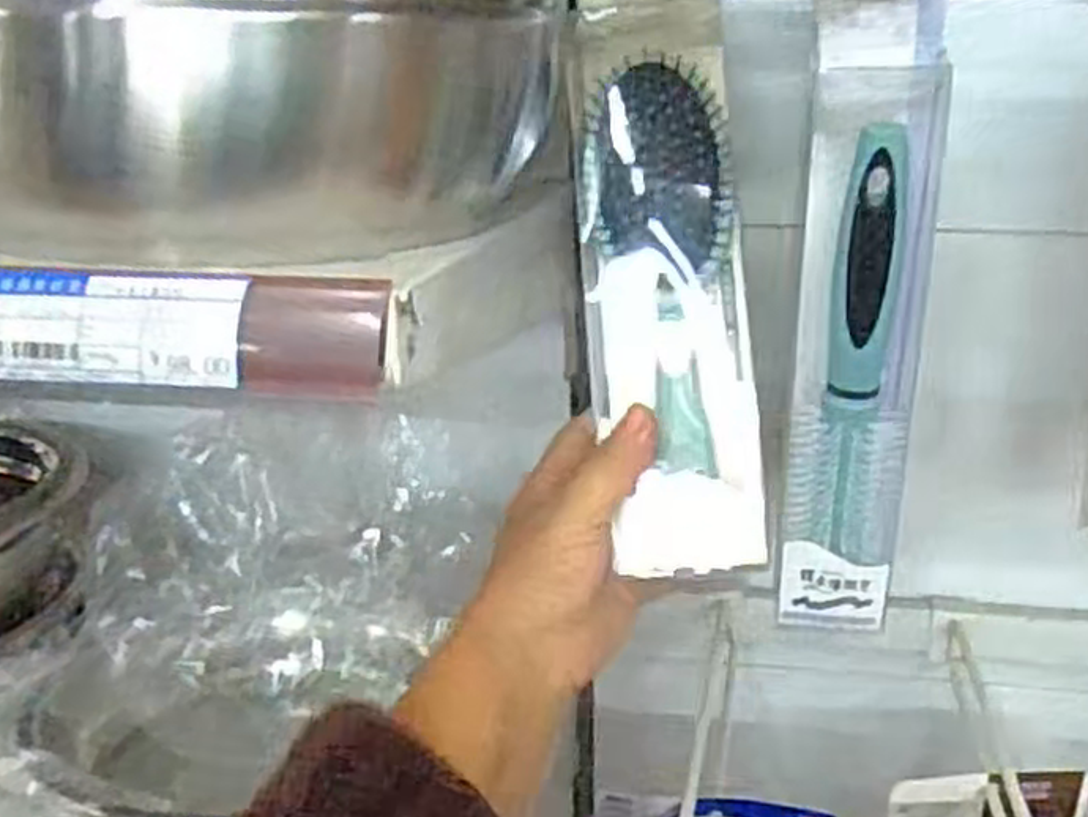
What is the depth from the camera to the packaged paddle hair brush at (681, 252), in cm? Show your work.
Edges: (634, 0), (696, 576)
Actual size across the line of sight: about 26.7 cm
Size in the image = sqrt((696 - 634)^2 + (576 - 0)^2) = 579 px
Focal length: about 1120 px
Depth = focal length * actual size / size in the image = 1120 * 26.7 / 579 = 51.6 cm
